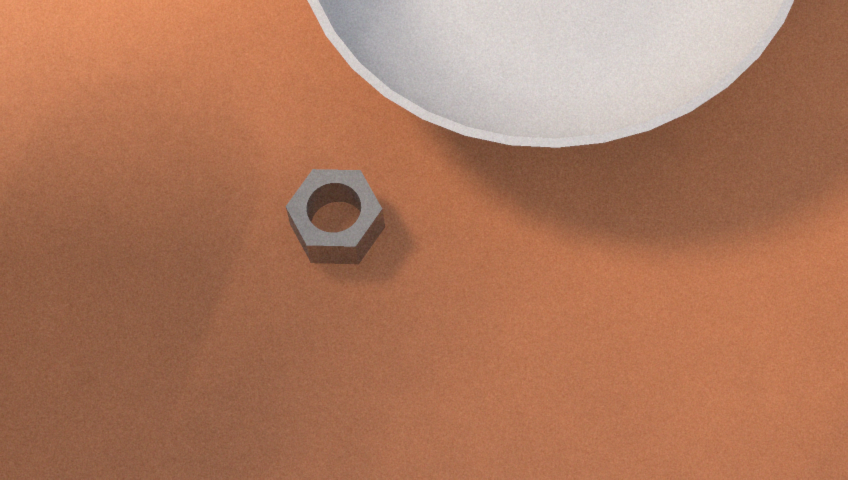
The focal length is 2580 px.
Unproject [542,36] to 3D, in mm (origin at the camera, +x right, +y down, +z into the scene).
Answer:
(38, -64, 817)

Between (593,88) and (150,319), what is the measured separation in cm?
15.5

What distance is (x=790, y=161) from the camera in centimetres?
79.9

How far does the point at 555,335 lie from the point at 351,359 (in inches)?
2.44

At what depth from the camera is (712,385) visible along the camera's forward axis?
770mm

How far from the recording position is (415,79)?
2.617 ft

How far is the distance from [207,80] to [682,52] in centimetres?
15.1

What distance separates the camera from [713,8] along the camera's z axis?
2.658 ft

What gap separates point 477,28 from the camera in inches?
32.27

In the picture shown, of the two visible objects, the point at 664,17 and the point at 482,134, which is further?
the point at 664,17

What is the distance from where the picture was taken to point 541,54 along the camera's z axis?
814mm

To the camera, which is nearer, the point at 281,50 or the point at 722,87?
the point at 722,87

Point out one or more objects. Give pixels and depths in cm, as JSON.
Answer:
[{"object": "nut", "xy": [328, 192], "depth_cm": 79.5}]

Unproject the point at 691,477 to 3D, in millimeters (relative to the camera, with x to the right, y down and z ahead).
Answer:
(79, 70, 758)

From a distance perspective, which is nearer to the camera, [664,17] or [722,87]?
[722,87]

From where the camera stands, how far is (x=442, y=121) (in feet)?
2.519

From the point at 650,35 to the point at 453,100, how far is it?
6.9 cm

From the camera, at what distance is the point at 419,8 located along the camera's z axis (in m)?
0.823
